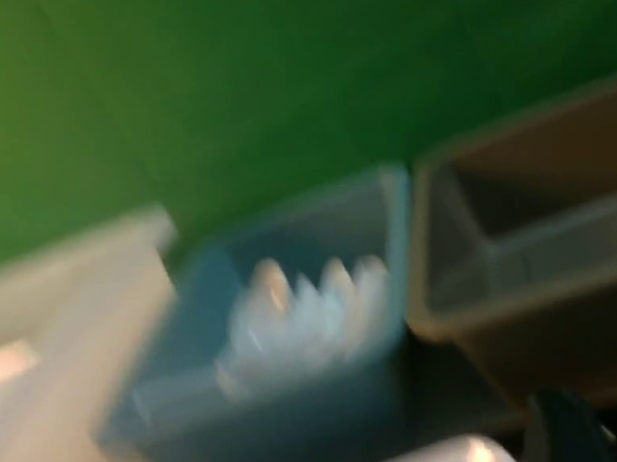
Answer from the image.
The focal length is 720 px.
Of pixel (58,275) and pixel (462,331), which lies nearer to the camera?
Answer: Pixel (462,331)
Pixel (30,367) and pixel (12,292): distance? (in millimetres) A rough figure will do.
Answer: Approx. 251 mm
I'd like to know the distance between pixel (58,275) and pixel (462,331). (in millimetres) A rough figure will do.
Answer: Approx. 477 mm
